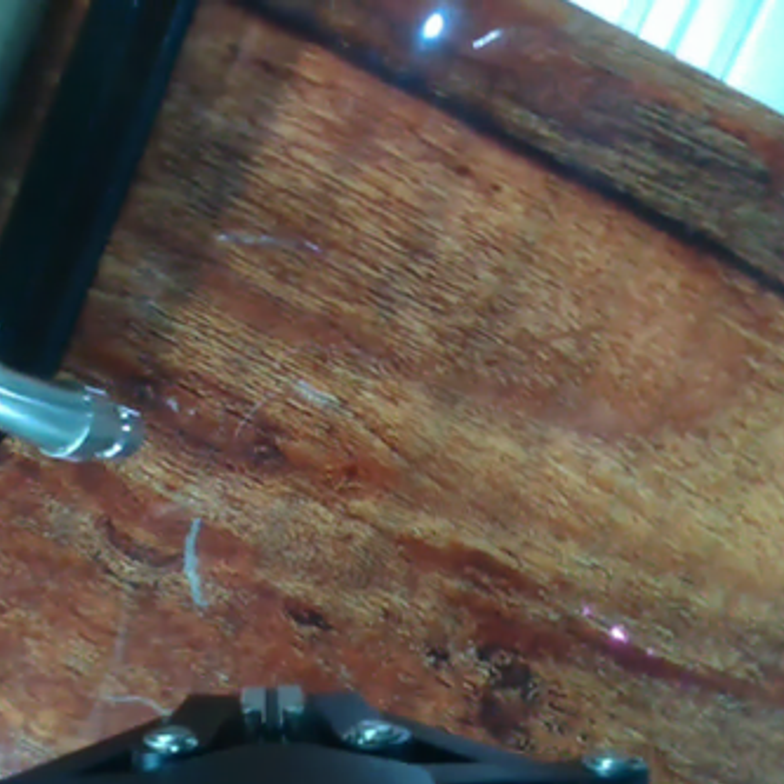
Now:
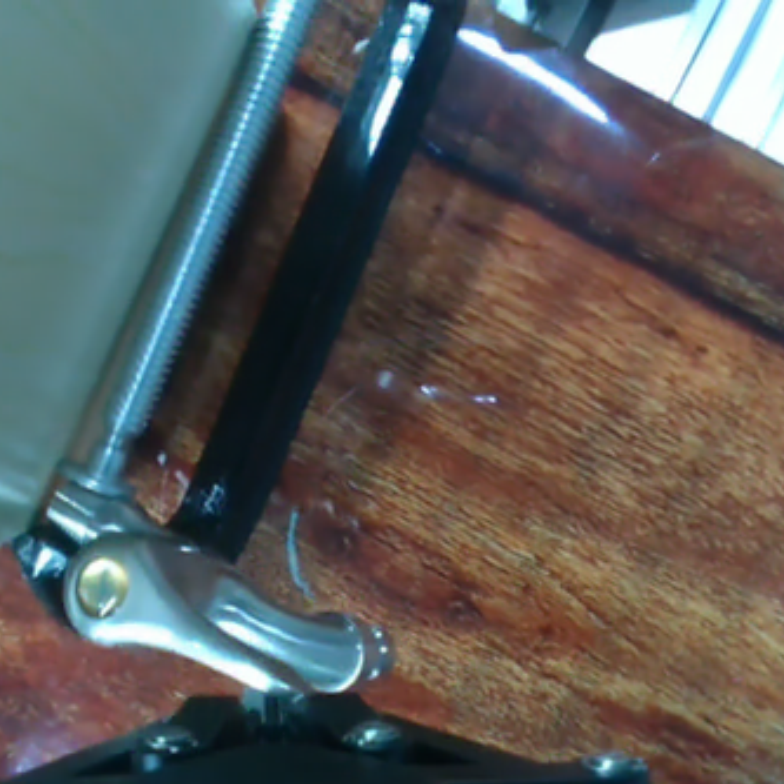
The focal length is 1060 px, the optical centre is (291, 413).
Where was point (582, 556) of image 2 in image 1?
[384, 396]
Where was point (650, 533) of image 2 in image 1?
[450, 370]
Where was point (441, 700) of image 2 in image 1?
[248, 546]
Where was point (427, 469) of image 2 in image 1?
[228, 313]
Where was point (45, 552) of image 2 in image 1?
out of view
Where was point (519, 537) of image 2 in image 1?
[321, 379]
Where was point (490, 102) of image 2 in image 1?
out of view
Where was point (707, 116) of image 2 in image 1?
out of view
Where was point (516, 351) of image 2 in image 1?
[315, 192]
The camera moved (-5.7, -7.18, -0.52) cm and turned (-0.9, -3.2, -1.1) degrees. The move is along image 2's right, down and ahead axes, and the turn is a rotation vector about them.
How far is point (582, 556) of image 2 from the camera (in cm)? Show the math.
Same point in image 1: (384, 396)
Lens distortion: small
Without the rotation = (384, 396) rotated by (0.9, 3.2, 1.1) degrees = (445, 382)
Disparity in y = 382 - 556 = -174 px
Pixels from centre = 382 - 413 = -31 px
Depth = (focal length · move down - pixels from centre · move ahead) / disparity = (1060 · (-7.18) - (-31) · (-0.52)) / (-174) = (-7610.8 - 16.12) / (-174) = -7626.92 / (-174) = 43.8 cm
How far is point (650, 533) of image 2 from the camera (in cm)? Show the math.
Same point in image 1: (450, 370)
Lens distortion: small
Without the rotation = (450, 370) rotated by (0.9, 3.2, 1.1) degrees = (512, 356)
Disparity in y = 356 - 533 = -177 px
Pixels from centre = 356 - 413 = -57 px
Depth = (focal length · move down - pixels from centre · move ahead) / disparity = (1060 · (-7.18) - (-57) · (-0.52)) / (-177) = (-7610.8 - 29.64) / (-177) = -7640.44 / (-177) = 43.2 cm
